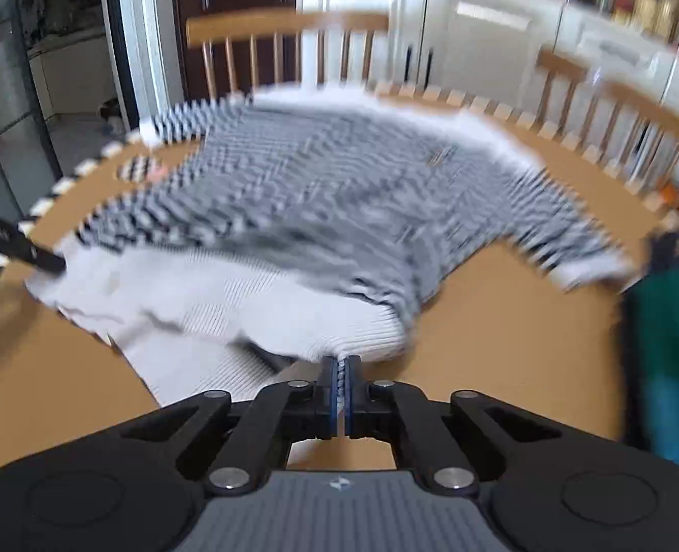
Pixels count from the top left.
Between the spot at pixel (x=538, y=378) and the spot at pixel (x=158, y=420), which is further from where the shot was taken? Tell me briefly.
The spot at pixel (x=538, y=378) is the farther one.

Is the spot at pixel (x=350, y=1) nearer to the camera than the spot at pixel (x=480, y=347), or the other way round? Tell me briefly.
The spot at pixel (x=480, y=347), it seems.

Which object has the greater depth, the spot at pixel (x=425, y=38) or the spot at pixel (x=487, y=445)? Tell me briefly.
The spot at pixel (x=425, y=38), I'd say.

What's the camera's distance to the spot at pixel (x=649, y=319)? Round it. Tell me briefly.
Maybe 20 cm.

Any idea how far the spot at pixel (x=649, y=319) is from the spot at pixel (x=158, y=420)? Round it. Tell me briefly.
Best guess: 28 cm.

